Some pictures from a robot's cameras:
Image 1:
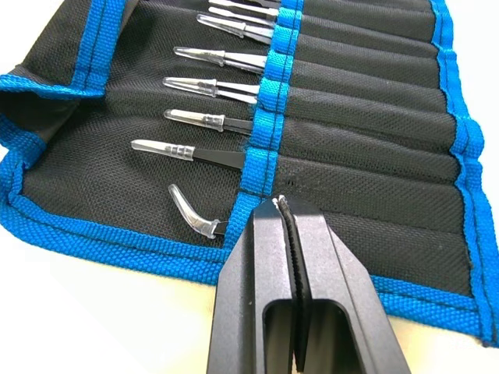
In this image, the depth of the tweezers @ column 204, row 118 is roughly 115 mm.
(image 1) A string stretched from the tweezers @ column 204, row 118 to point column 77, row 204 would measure 53 mm.
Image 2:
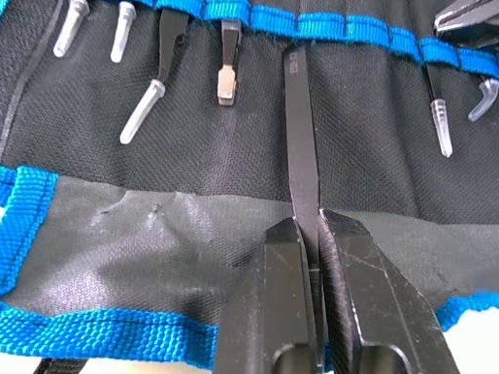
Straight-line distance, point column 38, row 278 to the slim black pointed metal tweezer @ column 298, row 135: 77 mm.
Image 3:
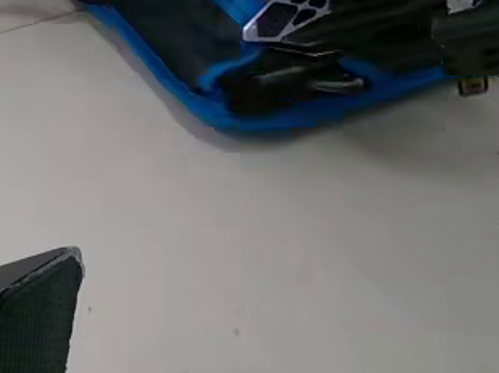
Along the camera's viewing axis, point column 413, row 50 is 248 mm out.
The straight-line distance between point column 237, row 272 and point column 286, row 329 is 26 mm.
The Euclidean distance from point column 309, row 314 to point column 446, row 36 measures 104 mm.
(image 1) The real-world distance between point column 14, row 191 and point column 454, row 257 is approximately 147 mm.
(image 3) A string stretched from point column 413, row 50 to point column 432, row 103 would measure 56 mm.
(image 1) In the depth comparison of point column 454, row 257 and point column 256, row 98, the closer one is point column 454, row 257.
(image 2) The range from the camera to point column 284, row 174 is 120 mm.
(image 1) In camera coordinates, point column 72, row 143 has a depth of 111 mm.
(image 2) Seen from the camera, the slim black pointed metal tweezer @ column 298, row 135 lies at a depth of 110 mm.
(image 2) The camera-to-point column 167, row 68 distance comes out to 130 mm.
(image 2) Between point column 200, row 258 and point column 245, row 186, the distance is 26 mm.
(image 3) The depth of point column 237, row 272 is 205 mm.
